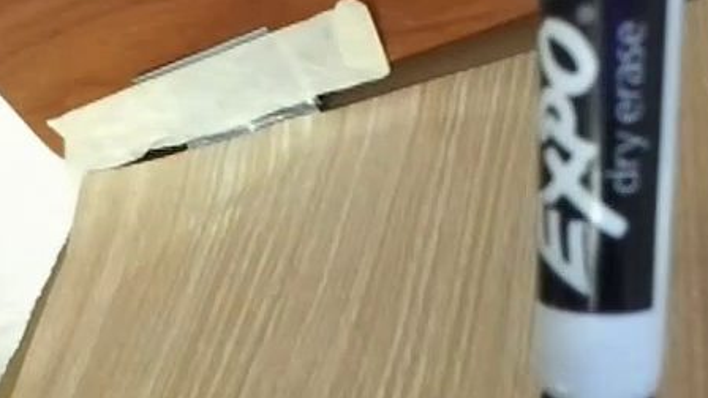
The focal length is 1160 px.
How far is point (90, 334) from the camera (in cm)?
32.6
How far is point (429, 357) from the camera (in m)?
0.258
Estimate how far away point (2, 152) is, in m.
1.457
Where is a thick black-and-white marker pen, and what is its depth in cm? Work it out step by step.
Pixel: (610, 35)
Edges: (537, 120), (676, 120)
Apparent span = 676 - 537 = 139 px
Physical span ≈ 1.6 cm
Distance = focal length × physical span / apparent span = 1160 × 1.6 / 139 = 13.4 cm
